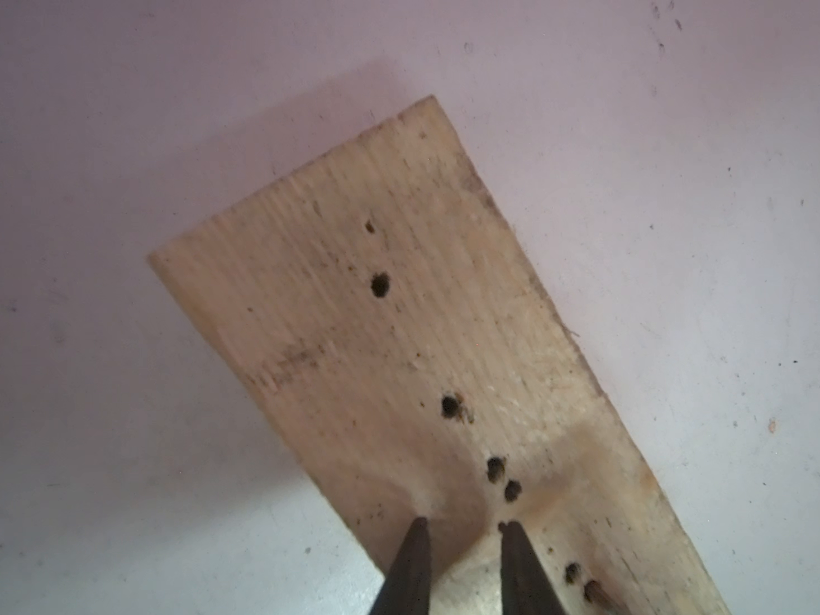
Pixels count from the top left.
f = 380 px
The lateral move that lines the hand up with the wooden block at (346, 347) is 3 centimeters left.
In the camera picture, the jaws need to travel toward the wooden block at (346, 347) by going up.
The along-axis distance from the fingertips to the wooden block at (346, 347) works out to 2 centimeters.
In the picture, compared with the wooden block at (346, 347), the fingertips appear lower.
